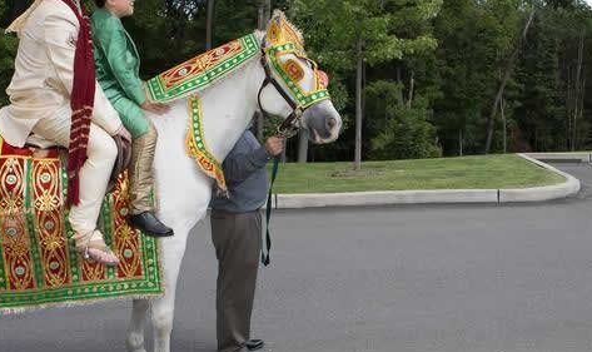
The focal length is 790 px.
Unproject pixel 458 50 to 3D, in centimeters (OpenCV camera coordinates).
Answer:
(989, -760, 4760)

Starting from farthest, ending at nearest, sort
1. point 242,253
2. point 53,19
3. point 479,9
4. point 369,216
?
point 479,9
point 369,216
point 242,253
point 53,19

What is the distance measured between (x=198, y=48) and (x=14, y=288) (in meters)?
29.3

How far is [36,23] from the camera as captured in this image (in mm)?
3952

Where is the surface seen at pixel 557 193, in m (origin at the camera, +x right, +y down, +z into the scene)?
(4.12, 0.28, 12.32)

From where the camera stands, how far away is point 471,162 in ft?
56.4

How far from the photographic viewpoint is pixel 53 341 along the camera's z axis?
5.76m

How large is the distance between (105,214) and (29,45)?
3.16 feet

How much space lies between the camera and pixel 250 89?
4.52 metres

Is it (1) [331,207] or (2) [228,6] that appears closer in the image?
(1) [331,207]

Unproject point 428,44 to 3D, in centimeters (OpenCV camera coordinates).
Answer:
(282, -279, 1667)

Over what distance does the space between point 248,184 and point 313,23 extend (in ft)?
51.8

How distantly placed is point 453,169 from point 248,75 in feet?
37.9

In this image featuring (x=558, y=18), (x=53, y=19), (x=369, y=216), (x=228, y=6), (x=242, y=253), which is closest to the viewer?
(x=53, y=19)

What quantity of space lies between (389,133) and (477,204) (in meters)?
26.6

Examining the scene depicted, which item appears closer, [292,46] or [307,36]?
[292,46]

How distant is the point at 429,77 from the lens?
4507 cm

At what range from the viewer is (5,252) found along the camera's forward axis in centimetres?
416

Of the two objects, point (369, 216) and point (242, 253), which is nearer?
point (242, 253)

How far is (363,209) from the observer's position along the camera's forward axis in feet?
37.6

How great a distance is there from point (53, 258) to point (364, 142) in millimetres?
37208

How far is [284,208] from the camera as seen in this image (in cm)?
1149

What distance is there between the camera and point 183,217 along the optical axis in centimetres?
446
